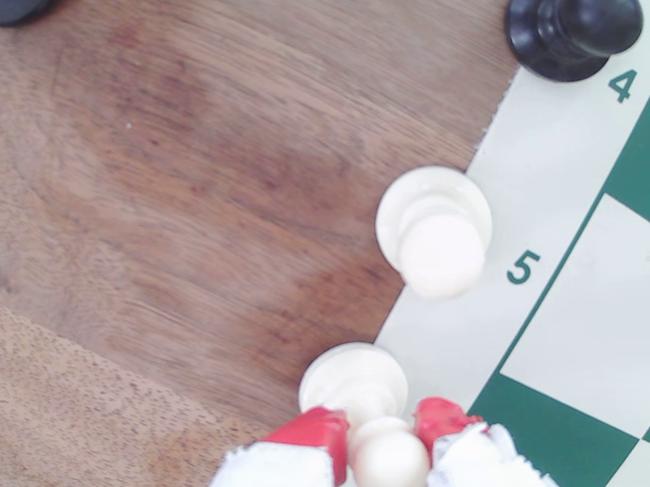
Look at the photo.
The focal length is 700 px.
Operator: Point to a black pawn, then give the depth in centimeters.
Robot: (573, 26), 8.1 centimeters
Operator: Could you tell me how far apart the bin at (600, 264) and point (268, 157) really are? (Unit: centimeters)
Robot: Can't see any bin.
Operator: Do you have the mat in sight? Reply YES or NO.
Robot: YES.
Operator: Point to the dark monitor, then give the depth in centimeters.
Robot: Dark monitor not visible.
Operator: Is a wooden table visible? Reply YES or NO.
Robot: YES.
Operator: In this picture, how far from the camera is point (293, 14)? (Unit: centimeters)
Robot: 10.7 centimeters.
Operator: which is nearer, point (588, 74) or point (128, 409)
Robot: Point (588, 74).
